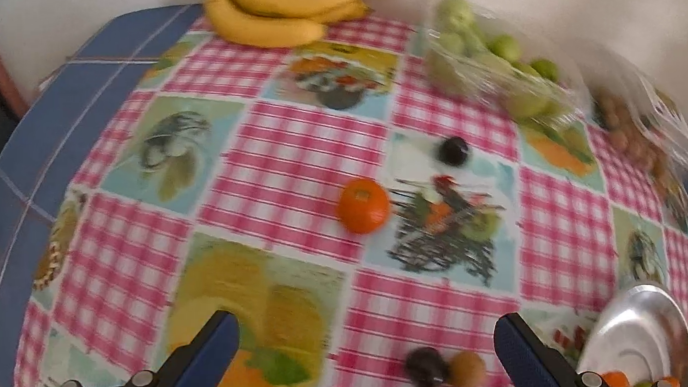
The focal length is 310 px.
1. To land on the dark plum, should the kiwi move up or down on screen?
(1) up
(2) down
(1) up
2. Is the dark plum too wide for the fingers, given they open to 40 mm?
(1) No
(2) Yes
(1) No
